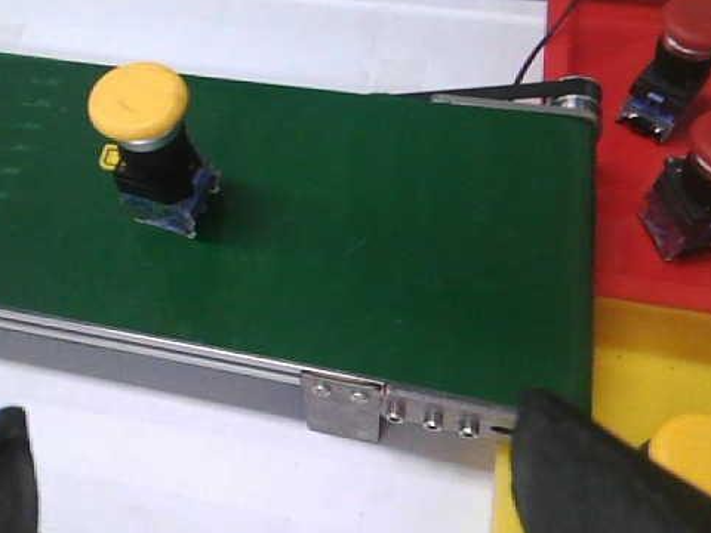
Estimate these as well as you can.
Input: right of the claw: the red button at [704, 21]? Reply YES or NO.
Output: YES
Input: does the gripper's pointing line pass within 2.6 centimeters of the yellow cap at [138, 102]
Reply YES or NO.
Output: NO
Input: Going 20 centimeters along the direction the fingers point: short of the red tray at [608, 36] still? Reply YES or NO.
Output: YES
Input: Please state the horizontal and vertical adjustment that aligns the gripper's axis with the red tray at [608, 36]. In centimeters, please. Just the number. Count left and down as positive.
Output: [-20.8, -3.8]
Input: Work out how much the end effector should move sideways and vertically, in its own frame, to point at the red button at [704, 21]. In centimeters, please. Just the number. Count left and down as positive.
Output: [-20.7, -5.2]
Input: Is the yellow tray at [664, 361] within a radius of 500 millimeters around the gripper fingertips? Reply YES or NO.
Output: YES
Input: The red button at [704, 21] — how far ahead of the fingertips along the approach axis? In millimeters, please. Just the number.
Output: 277
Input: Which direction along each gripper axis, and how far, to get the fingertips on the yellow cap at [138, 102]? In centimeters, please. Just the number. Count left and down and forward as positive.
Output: [5.2, -2.9, 17.4]
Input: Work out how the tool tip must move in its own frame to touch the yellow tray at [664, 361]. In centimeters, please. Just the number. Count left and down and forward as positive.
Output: [-18.4, 9.9, 21.3]
